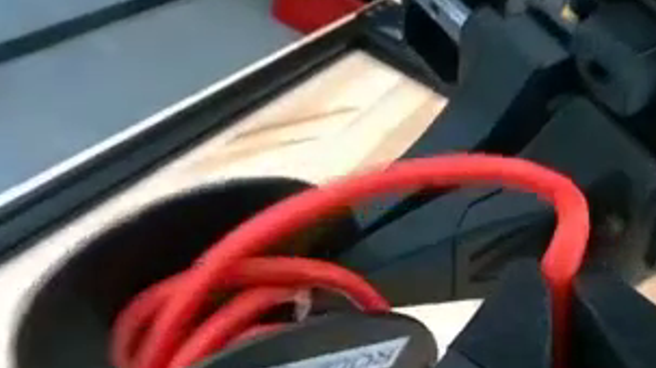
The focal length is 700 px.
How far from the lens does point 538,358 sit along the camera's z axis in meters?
0.069

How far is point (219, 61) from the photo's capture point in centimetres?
212.2

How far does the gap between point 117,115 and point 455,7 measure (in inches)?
68.12

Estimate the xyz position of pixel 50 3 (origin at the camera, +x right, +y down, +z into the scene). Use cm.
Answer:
(-76.3, -51.3, 216.6)

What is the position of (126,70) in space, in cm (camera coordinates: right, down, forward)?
(-51.8, -30.3, 200.0)

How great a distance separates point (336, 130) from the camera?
58.5 cm

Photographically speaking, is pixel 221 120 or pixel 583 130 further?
pixel 221 120

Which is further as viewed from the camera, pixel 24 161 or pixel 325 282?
pixel 24 161

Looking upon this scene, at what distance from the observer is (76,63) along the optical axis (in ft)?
6.482

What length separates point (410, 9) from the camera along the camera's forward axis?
0.233 metres

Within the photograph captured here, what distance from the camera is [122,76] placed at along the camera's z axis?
197.0cm

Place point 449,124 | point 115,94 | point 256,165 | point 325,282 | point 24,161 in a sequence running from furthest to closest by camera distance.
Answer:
1. point 115,94
2. point 24,161
3. point 256,165
4. point 449,124
5. point 325,282

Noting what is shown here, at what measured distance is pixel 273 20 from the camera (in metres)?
2.384

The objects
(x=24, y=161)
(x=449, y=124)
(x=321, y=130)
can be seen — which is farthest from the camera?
(x=24, y=161)

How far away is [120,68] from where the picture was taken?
2001mm

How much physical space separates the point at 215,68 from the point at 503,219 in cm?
200.6

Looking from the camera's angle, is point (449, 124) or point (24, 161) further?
point (24, 161)

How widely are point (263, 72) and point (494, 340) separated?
54.0cm

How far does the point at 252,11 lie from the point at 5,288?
81.46 inches

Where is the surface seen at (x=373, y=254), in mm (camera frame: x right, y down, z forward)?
(10, 15, 154)

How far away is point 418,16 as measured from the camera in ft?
0.768

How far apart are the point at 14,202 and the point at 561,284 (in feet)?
1.317

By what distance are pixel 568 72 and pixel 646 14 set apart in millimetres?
25
